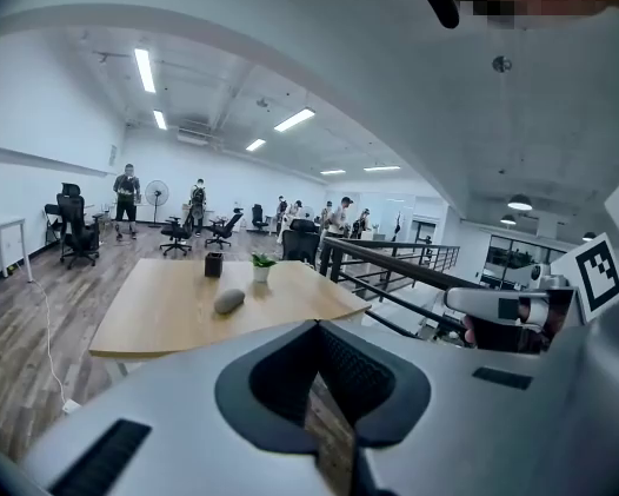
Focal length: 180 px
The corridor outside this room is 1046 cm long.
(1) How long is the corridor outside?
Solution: 1046 cm
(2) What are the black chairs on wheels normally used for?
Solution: sitting on
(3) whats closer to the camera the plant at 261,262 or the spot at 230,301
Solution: The spot at 230,301
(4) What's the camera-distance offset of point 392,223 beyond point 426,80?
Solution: 3.97 meters
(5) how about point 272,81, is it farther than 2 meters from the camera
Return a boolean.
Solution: True
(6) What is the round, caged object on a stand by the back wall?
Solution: a standing fan
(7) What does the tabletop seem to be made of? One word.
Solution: wood
